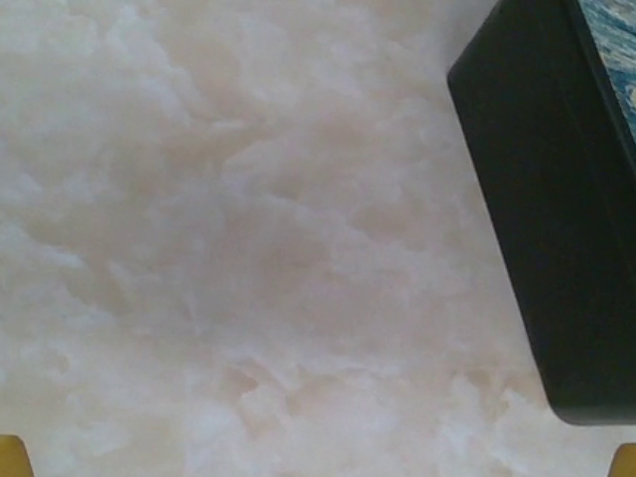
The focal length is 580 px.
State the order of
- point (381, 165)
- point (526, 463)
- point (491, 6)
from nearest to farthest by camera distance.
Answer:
point (526, 463) < point (381, 165) < point (491, 6)

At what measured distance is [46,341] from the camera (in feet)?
0.682

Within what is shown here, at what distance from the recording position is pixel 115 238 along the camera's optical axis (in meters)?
0.224

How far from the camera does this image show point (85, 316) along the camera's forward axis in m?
0.213

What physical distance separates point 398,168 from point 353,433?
0.378ft

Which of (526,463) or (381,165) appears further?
(381,165)

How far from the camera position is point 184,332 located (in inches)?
8.59

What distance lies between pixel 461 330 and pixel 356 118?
4.11 inches

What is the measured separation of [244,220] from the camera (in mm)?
237

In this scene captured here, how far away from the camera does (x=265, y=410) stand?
215 millimetres

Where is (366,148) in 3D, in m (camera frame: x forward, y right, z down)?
(0.258, 0.021, -0.040)

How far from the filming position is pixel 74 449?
0.650 feet

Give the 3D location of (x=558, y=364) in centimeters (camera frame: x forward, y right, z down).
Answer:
(22.4, 9.4, 4.9)

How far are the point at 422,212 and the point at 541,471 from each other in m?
0.117

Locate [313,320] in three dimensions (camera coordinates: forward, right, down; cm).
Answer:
(22.9, -0.2, 3.3)

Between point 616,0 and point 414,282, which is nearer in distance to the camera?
point 616,0

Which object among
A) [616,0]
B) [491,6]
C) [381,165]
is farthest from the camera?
[491,6]

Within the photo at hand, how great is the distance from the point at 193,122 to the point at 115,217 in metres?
0.053

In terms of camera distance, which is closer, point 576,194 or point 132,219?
point 576,194

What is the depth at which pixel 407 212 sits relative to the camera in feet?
0.827

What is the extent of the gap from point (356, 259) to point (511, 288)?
0.070 m

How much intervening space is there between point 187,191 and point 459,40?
0.154m

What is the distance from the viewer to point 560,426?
9.24 inches
